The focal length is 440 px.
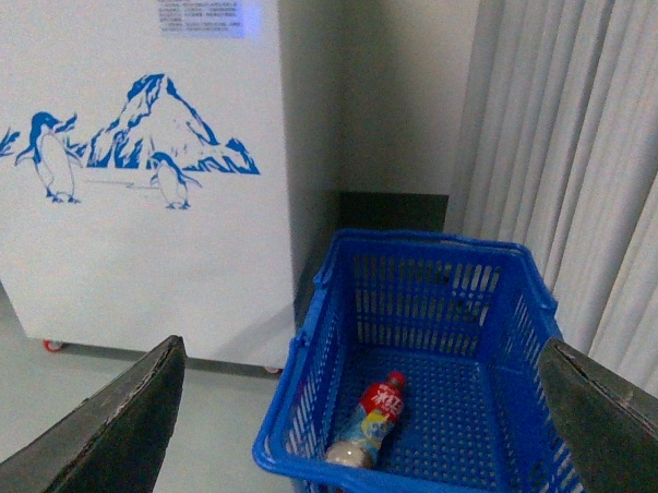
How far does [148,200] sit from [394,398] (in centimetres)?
46.5

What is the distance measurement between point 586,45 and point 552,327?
1.084 ft

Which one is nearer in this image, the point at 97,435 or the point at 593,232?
the point at 97,435

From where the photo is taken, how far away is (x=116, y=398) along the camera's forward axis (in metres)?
0.075

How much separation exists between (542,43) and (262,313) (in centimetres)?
58.3

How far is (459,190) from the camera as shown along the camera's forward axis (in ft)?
3.942

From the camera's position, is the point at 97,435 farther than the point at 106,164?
No

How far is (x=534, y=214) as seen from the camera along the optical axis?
0.718m

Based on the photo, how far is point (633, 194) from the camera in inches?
17.01

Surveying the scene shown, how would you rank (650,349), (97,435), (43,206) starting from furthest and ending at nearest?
(43,206) → (650,349) → (97,435)

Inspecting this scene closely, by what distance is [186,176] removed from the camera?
1.856 ft

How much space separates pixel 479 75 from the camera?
1.028m

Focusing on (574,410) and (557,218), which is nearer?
(574,410)

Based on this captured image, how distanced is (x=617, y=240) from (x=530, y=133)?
1.054 feet

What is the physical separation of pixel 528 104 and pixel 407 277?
0.348 metres

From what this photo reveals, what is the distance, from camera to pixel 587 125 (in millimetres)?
506

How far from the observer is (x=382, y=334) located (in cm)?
80.4

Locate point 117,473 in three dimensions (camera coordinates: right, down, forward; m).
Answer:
(-0.036, 0.039, 0.073)

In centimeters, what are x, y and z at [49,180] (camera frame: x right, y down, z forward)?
(-38.1, -9.0, 58.6)

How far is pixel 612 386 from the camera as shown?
81 mm

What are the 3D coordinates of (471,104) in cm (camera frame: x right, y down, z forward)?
(35.2, -35.1, 107.9)

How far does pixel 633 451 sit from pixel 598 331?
1.757ft

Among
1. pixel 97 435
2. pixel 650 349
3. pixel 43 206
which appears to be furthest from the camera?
pixel 43 206
